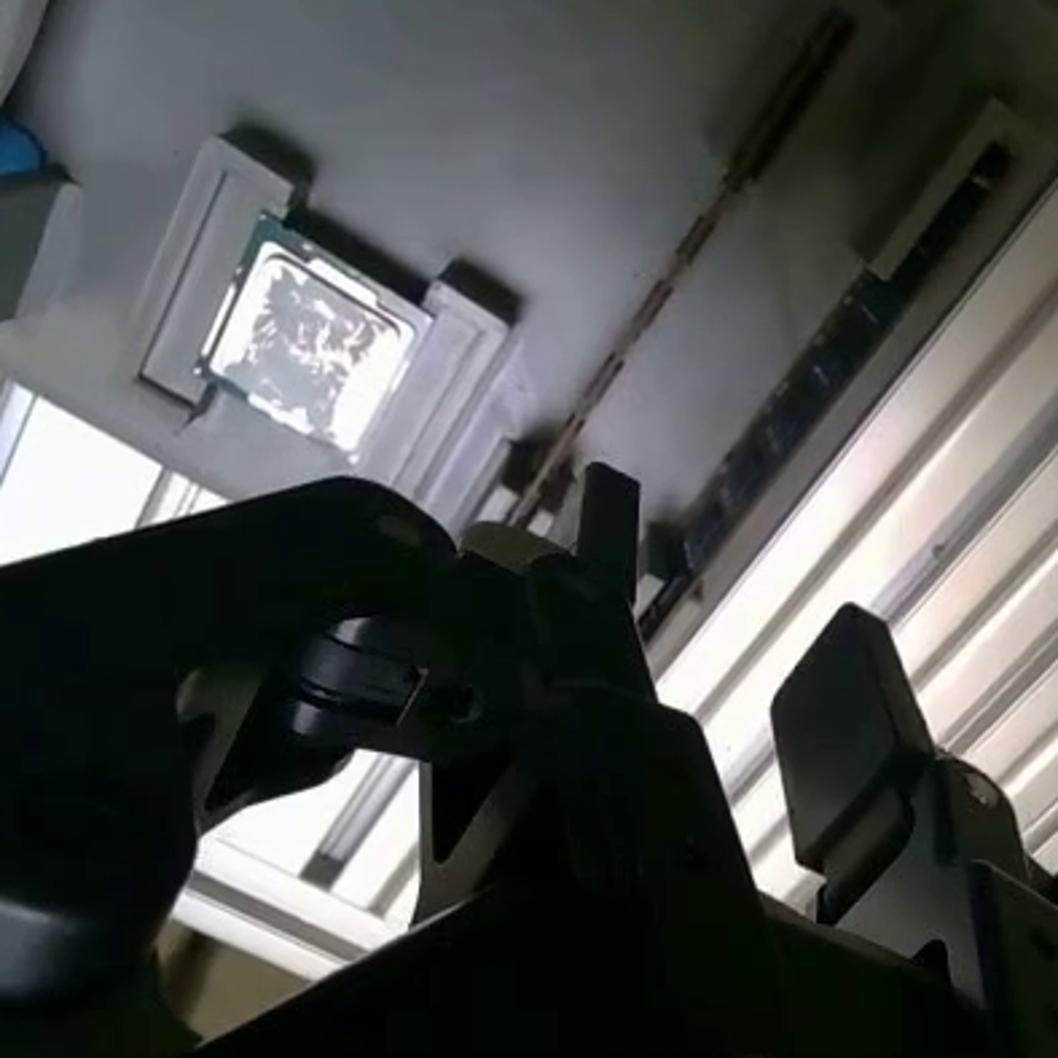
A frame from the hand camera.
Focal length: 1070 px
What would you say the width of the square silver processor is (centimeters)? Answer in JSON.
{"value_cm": 3.5}
